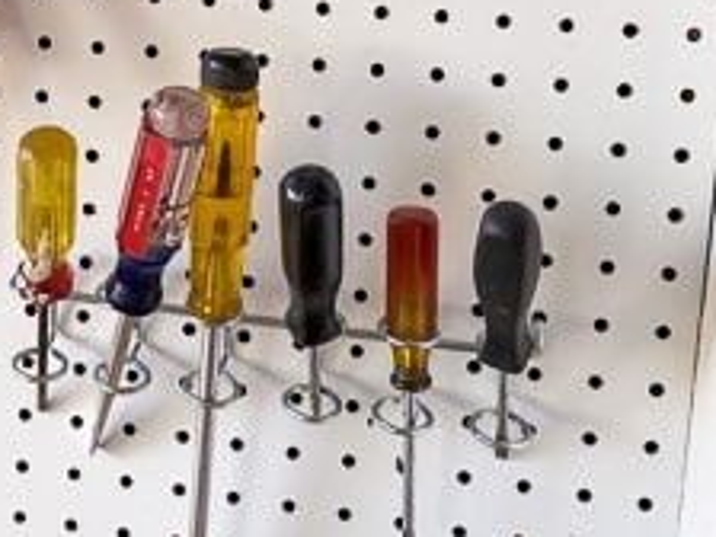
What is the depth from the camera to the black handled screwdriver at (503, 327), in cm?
76.9
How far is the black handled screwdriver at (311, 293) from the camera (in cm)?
78.4
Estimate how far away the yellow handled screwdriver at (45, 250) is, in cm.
83.8
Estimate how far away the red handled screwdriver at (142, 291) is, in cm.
77.5
